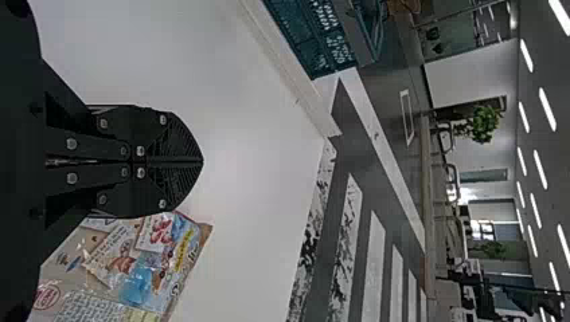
Q: Checking: how far is point (x=335, y=120) from the colourful bag at (x=137, y=258) (m)?
A: Approx. 2.613 m
Q: Depth estimate for the colourful bag at (x=137, y=258), please. Give it in m.
A: Approx. 0.254 m
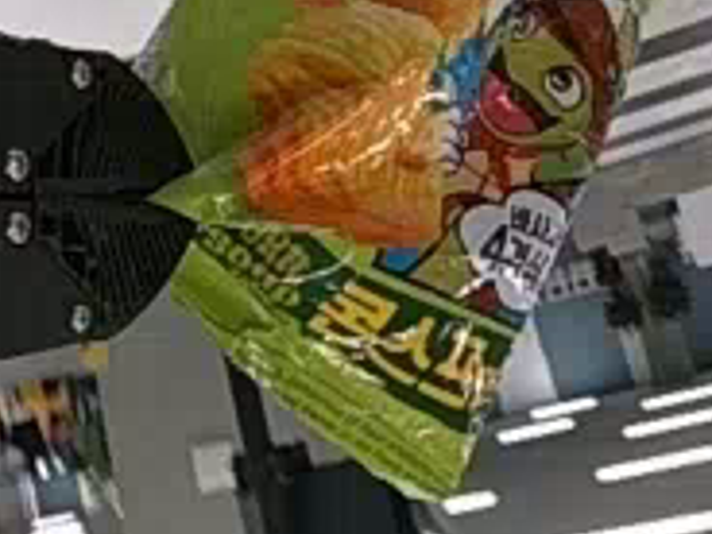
Q: Checking: how far is point (x=667, y=106) from point (x=652, y=481) (m)?
A: Approx. 4.088 m
Q: Depth estimate for point (x=141, y=392), please. Give it in m.
A: Approx. 2.532 m
